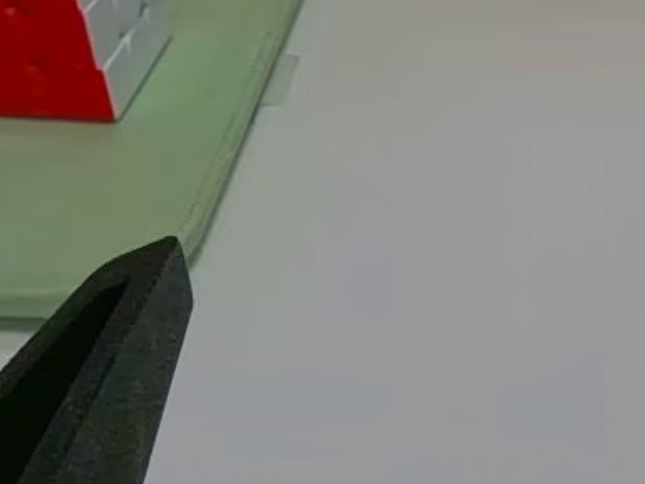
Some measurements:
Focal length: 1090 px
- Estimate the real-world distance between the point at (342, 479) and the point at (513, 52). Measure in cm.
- Approximately 18.6 cm.
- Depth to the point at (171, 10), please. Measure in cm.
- Around 39.7 cm.
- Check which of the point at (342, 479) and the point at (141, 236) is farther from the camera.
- I'd go with the point at (141, 236).
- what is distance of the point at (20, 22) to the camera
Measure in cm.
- About 32.5 cm.
